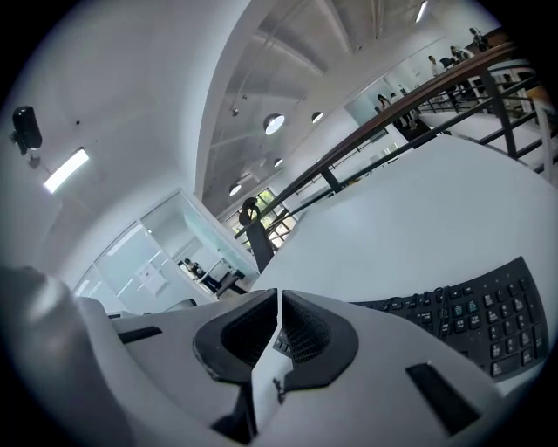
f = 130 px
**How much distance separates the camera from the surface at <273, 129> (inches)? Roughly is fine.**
94 in

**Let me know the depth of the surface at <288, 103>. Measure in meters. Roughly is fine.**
3.58 m

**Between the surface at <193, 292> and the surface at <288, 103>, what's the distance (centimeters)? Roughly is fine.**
579 cm

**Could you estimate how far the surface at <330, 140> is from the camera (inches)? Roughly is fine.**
197 in

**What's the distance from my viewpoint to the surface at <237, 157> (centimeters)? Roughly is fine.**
456 cm

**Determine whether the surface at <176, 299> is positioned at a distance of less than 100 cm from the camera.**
no

